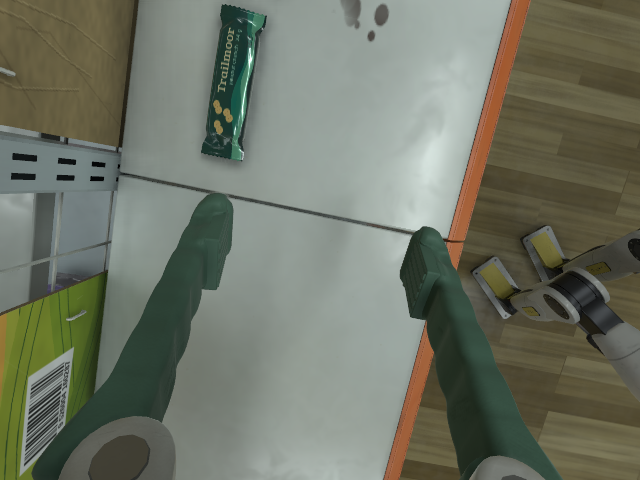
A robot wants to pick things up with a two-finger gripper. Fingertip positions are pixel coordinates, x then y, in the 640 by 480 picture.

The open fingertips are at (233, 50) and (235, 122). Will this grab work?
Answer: No

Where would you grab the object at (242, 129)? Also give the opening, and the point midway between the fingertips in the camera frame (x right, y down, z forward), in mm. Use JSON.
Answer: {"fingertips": [[200, 80], [267, 94]], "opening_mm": 52, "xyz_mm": [-65, -117, 262]}

